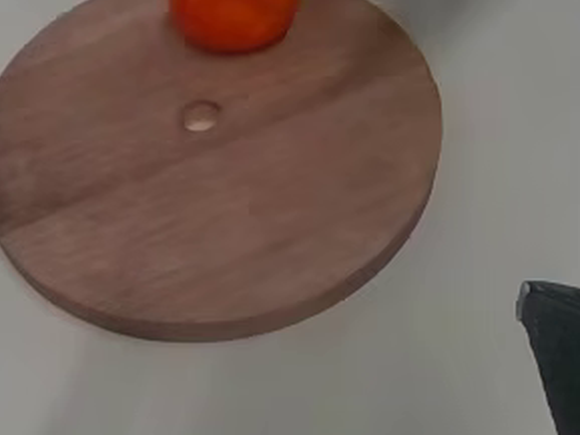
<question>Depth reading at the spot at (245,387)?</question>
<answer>about 8.0 inches</answer>
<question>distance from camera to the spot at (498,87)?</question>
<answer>about 10.2 inches</answer>
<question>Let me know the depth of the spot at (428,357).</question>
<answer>about 8.1 inches</answer>
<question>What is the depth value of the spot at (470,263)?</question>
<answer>about 8.8 inches</answer>
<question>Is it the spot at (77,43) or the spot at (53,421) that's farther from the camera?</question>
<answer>the spot at (77,43)</answer>
